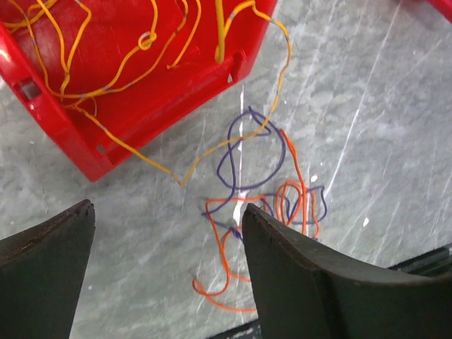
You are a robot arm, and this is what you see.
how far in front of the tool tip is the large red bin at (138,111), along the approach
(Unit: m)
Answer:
About 0.046 m
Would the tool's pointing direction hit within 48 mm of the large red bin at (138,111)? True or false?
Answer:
True
